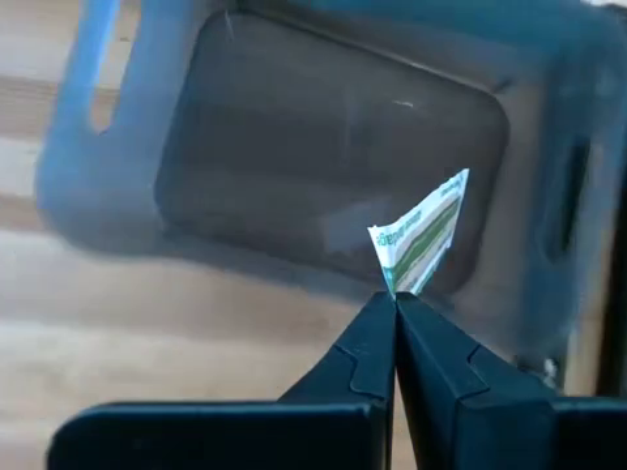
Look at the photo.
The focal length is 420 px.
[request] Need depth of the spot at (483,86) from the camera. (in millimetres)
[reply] 236
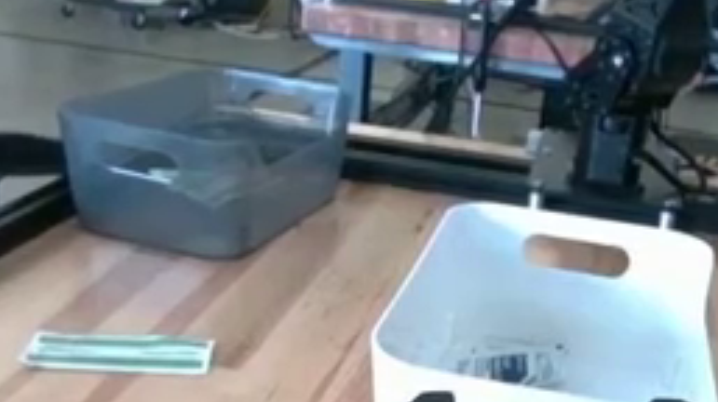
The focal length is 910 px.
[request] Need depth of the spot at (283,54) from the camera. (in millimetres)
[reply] 4325
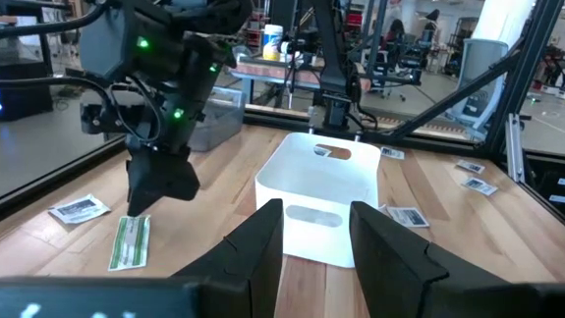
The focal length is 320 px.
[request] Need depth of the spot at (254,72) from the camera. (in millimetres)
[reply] 1871
